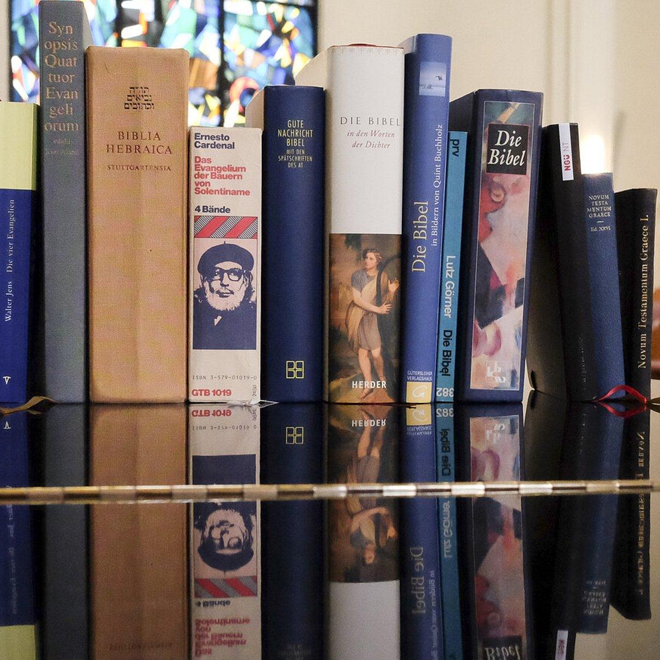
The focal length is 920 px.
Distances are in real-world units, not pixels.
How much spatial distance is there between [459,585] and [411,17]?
4459 millimetres

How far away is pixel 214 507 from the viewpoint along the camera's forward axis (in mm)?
334

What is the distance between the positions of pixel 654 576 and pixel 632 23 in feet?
17.2

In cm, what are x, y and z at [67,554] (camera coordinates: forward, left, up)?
(27, 8, -7)

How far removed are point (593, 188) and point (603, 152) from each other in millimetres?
4325

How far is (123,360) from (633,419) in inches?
14.9

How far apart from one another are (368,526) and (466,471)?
11cm

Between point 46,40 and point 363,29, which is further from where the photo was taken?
point 363,29

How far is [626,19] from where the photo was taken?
16.3 ft

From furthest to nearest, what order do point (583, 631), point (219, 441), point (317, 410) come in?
point (317, 410)
point (219, 441)
point (583, 631)

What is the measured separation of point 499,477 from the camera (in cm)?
40

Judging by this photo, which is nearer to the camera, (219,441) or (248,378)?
(219,441)

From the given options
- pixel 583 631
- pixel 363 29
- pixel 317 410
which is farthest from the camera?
pixel 363 29

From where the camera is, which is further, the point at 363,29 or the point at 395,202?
the point at 363,29

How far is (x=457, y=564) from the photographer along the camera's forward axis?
273 mm

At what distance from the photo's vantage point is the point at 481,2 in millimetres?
4555

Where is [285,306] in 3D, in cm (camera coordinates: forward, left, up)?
(73, 4, 2)

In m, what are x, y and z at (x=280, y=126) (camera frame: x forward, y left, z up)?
(0.74, 0.04, 0.16)

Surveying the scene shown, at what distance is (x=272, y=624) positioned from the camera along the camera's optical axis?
226 millimetres

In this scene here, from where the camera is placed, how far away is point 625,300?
0.82 metres

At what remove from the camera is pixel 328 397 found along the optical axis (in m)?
0.73

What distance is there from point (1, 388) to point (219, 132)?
0.85 feet

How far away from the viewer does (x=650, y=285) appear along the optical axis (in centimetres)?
80
